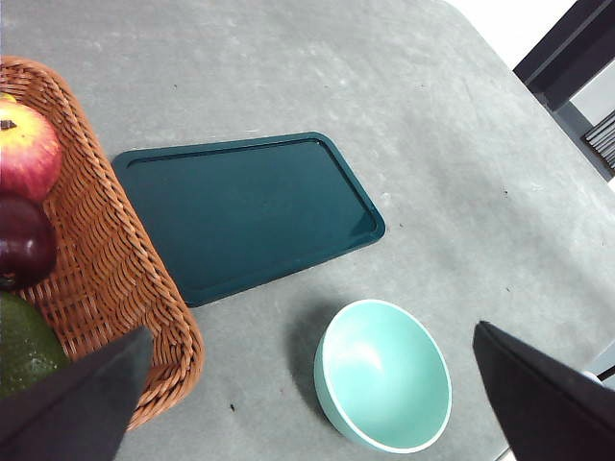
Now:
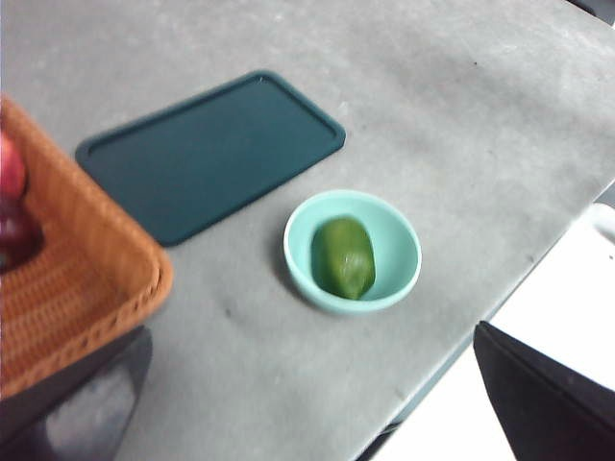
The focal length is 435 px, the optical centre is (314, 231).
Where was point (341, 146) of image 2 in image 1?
[378, 240]
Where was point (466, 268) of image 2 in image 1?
[472, 413]
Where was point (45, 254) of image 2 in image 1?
[49, 279]
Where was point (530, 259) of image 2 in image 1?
hidden
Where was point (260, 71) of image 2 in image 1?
[317, 134]
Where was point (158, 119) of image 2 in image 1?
[206, 152]
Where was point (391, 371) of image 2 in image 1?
out of view
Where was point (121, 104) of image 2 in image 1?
[172, 121]
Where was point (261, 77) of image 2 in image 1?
[317, 141]
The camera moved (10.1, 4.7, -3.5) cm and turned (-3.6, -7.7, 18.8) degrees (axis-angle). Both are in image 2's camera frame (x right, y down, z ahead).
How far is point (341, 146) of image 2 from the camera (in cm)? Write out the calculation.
In image 1: (378, 240)
Lens distortion: small
With the camera's turn undone = (378, 240) rotated by (3.6, 7.7, -18.8) degrees = (433, 181)
Parallax in x = 433 − 341 = 92 px
Pixels from centre = 433 − 314 = 119 px
Depth = (focal length × move right − pixels from centre × move ahead) / parallax = (435 × 10.1 − 119 × (-3.5)) / 92 = (4393.5 − (-416.5)) / 92 = 4810 / 92 = 52.3 cm
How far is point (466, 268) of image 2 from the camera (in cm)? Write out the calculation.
In image 1: (472, 413)
Lens distortion: small
With the camera's turn undone = (472, 413) rotated by (3.6, 7.7, -18.8) degrees = (587, 321)
Parallax in x = 587 − 466 = 121 px
Pixels from centre = 587 − 314 = 273 px
Depth = (focal length × move right − pixels from centre × move ahead) / parallax = (435 × 10.1 − 273 × (-3.5)) / 121 = (4393.5 − (-955.5)) / 121 = 5349 / 121 = 44.2 cm
